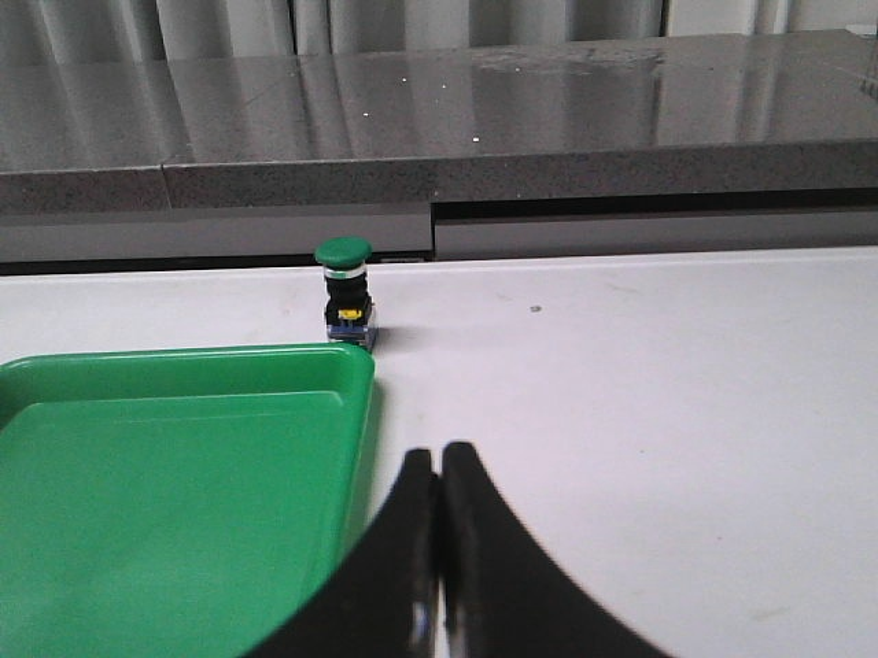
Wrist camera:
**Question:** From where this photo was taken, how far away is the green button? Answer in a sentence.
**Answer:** I'd say 0.449 metres.

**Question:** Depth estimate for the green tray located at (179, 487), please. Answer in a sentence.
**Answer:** Its depth is about 0.370 metres.

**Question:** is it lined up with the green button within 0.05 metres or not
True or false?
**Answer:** False

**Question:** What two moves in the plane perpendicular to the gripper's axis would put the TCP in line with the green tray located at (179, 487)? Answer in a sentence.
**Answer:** It's 0.144 metres to the left and 0.148 metres down.

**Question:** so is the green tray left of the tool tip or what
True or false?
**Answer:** True

